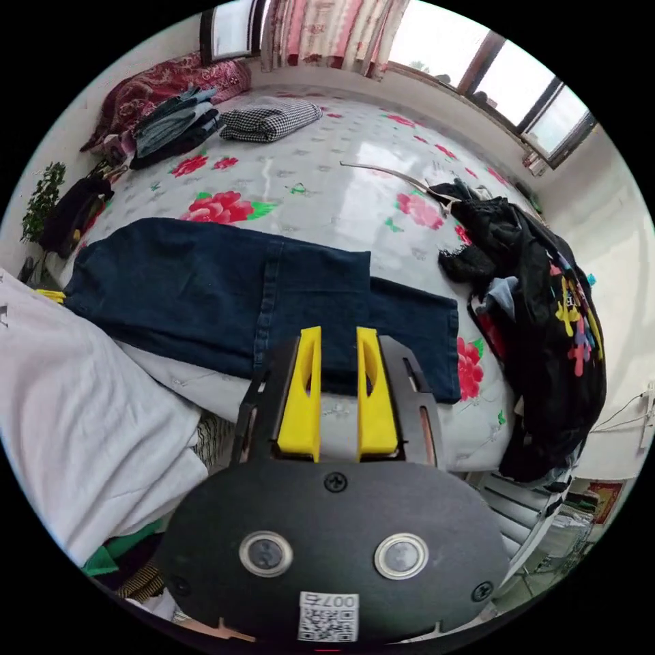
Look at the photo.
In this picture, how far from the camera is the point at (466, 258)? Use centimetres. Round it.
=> 41 centimetres
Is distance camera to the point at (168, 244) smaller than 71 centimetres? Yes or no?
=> Yes
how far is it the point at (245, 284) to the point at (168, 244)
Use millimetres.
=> 243 millimetres
